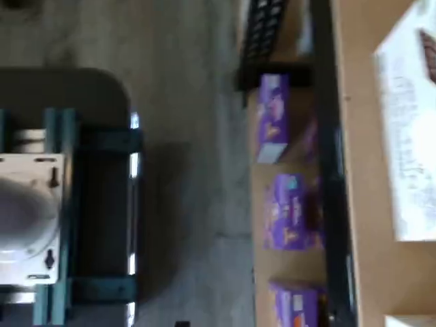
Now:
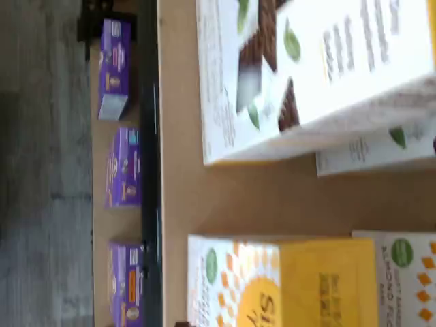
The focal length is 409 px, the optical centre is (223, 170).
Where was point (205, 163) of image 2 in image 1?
[398, 239]
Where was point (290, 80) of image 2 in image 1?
out of view
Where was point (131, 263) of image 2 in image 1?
[296, 309]
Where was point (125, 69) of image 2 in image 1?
[284, 117]
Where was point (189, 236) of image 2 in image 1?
[387, 318]
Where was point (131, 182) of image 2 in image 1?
[292, 226]
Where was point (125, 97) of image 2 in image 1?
[285, 144]
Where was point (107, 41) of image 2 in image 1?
[268, 95]
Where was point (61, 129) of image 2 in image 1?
[223, 172]
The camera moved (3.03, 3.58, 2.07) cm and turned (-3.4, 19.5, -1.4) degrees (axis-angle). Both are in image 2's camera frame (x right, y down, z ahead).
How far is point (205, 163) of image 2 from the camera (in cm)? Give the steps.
In image 1: (398, 239)
Lens distortion: small
With the camera's turn undone = (398, 239) rotated by (3.4, -19.5, 1.4) degrees = (247, 212)
Parallax in y = 212 - 163 = 49 px
Pixels from centre = 212 - 170 = 42 px
Depth = (focal length * move down - pixels from centre * move ahead) / parallax = (409 * 3.58 - 42 * 2.07) / 49 = (1464.22 - 86.94) / 49 = 1377.28 / 49 = 28.1 cm
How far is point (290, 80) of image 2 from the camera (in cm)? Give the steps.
In image 1: out of view, so can't triangulate
Depth ≈ 17.6 cm
